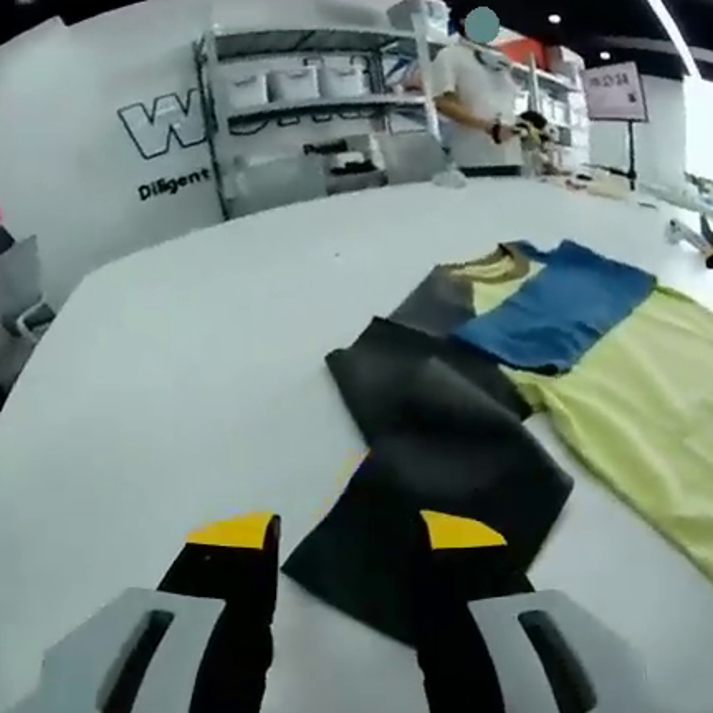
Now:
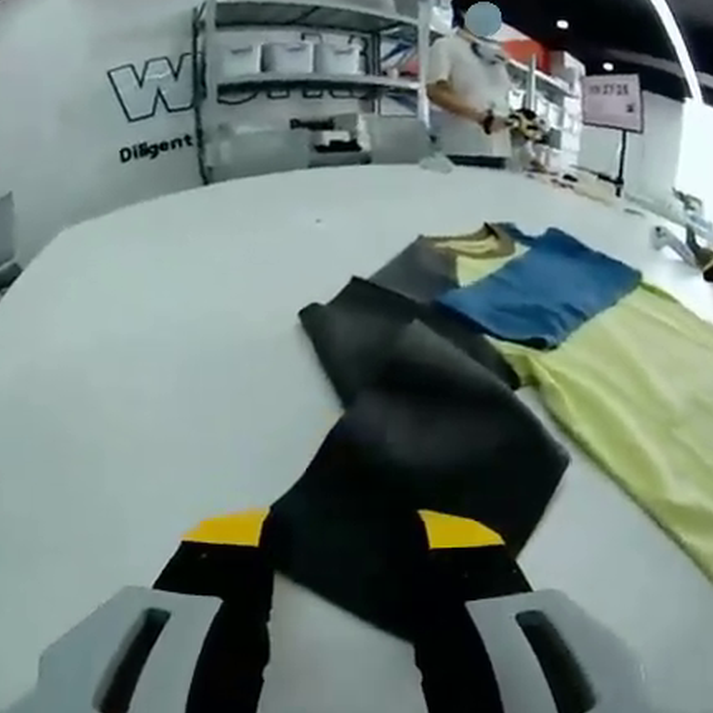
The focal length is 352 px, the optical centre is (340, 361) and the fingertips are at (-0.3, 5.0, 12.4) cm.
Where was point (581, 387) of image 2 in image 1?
[590, 409]
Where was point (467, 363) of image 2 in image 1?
[479, 397]
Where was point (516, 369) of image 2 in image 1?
[528, 398]
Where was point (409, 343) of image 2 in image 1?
[427, 381]
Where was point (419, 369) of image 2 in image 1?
[435, 405]
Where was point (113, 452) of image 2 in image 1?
[155, 496]
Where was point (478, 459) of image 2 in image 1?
[491, 490]
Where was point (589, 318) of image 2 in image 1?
[602, 335]
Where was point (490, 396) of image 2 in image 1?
[500, 427]
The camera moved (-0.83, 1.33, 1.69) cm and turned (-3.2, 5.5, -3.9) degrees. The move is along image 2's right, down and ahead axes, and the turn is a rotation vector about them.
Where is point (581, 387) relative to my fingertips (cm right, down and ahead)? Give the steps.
Match in image 1: (590, 409)
Lens distortion: too large to triangulate
Estimated depth ~ 17.0 cm
Right of the camera ~ 14.0 cm
Down from the camera ~ 1.5 cm
From the fingertips = (right, down, depth) - fingertips = (14.0, 1.5, 17.0) - (-0.3, 5.0, 12.4) = (14.3, -3.5, 4.6) cm
Would the fingertips close on that exact spot? no
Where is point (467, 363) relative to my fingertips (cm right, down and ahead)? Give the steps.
Match in image 1: (479, 397)
Lens distortion: too large to triangulate
Estimated depth ~ 16.6 cm
Right of the camera ~ 6.3 cm
Down from the camera ~ 0.1 cm
From the fingertips = (right, down, depth) - fingertips = (6.3, 0.1, 16.6) - (-0.3, 5.0, 12.4) = (6.6, -4.9, 4.2) cm
Would the fingertips close on that exact spot? no
